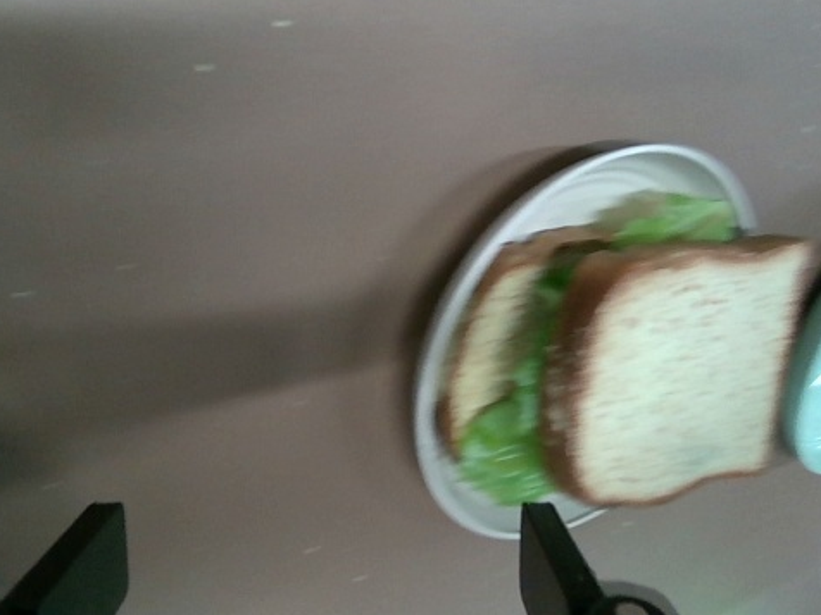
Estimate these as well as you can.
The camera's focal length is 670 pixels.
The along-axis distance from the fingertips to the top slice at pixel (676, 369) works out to 9.8 cm.
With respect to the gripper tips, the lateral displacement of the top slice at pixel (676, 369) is 13.1 cm right.
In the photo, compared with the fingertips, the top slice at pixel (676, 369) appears higher.
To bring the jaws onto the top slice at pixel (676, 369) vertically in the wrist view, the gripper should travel 1.2 cm up.
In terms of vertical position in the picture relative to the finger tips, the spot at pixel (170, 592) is further down.
